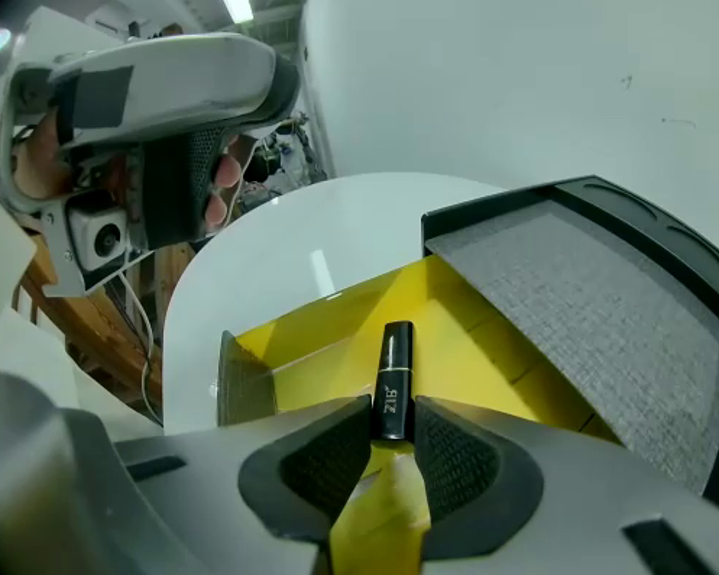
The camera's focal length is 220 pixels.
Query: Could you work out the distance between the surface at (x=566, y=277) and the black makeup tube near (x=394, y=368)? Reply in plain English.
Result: Straight-line distance, the surface at (x=566, y=277) to the black makeup tube near (x=394, y=368): 4.5 inches.
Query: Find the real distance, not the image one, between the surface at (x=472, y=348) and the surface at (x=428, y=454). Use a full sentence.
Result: The surface at (x=428, y=454) lies at a distance from the surface at (x=472, y=348) of about 2.9 inches.
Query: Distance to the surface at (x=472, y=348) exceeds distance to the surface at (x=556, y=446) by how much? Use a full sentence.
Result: From the camera, the surface at (x=472, y=348) is more distant than the surface at (x=556, y=446) by 3.6 inches.
